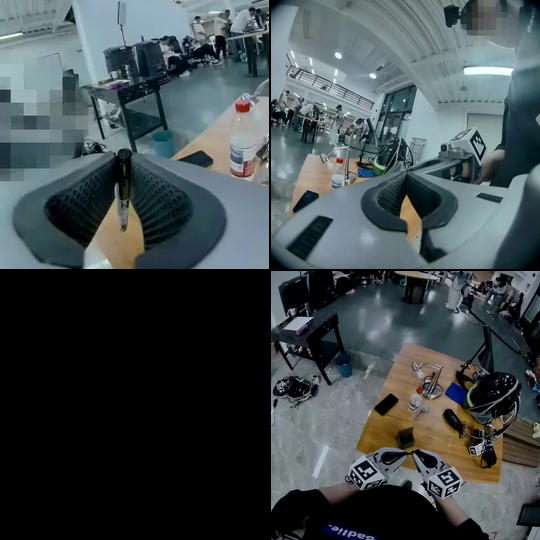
what depth is the spot at pixel (204, 158) at
Report lengths in meters.
0.54 meters
Is the distance from the camera to the spot at pixel (135, 13) greater than the distance to the spot at pixel (50, 42)?
no
Does the thin black pen seen at (121, 187) fall at a range of less than 0.05 meters from the camera?
no
Which has the lower depth value, the spot at pixel (152, 54) or the spot at pixel (253, 82)?
the spot at pixel (253, 82)
Could you work out the distance between the spot at pixel (253, 82) and the thin black pen seen at (121, 187) in meters?
3.09 meters
Which is more close to camera, the spot at pixel (208, 60) or the spot at pixel (90, 2)?
the spot at pixel (90, 2)
